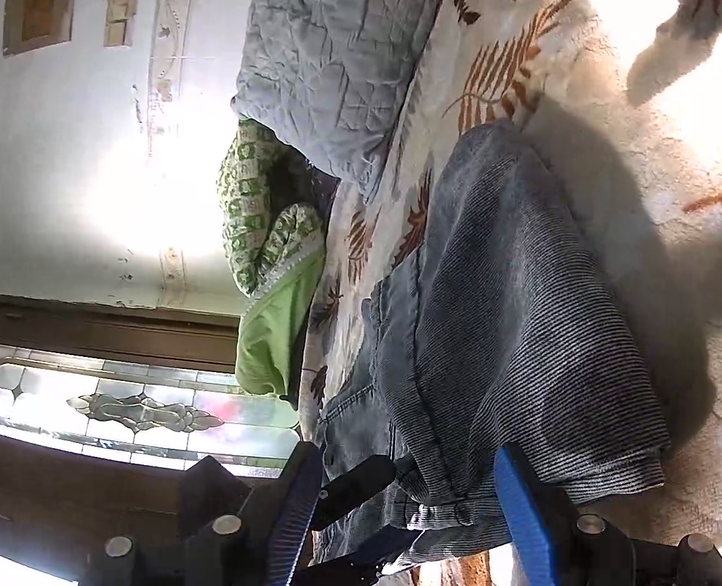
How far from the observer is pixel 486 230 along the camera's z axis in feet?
0.573

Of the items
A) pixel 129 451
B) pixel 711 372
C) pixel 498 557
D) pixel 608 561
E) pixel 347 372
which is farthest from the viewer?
pixel 129 451

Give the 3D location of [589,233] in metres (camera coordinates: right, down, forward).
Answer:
(0.094, -0.028, 0.141)

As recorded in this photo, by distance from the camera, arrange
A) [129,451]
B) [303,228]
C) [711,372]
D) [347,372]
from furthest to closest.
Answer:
[129,451]
[303,228]
[347,372]
[711,372]

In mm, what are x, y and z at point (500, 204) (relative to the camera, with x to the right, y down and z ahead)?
(63, -43, 170)

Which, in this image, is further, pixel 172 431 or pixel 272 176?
pixel 172 431

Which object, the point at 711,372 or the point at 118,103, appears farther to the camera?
the point at 118,103

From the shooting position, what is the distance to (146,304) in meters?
1.343

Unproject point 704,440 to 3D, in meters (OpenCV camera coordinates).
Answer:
(0.102, 0.040, 0.076)

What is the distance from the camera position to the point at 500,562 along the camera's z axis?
0.519ft

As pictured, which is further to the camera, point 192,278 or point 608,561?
point 192,278

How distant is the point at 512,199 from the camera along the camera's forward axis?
0.163 metres

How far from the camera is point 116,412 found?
3.517 feet

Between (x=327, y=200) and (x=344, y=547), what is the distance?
64.4cm

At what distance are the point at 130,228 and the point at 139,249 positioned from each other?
9.4 cm

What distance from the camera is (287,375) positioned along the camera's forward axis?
32.33 inches

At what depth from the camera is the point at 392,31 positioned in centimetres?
40.2

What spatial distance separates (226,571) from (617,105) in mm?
204

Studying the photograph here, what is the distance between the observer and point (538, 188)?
0.509 ft

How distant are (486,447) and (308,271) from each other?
2.067 ft

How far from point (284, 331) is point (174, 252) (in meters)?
0.761

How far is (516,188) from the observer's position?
0.530 feet

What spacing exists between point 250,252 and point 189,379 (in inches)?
26.38
